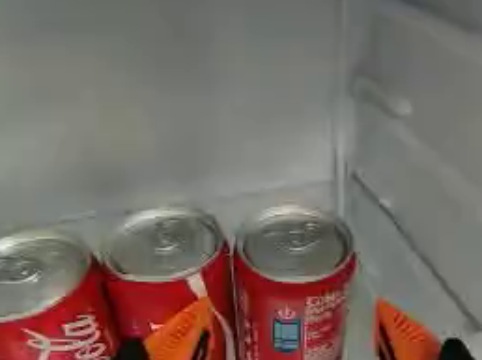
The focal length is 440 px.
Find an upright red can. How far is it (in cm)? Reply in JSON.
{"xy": [296, 308], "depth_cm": 19.3}
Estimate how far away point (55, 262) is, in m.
0.19
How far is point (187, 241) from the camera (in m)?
0.20
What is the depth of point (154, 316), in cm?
19.3
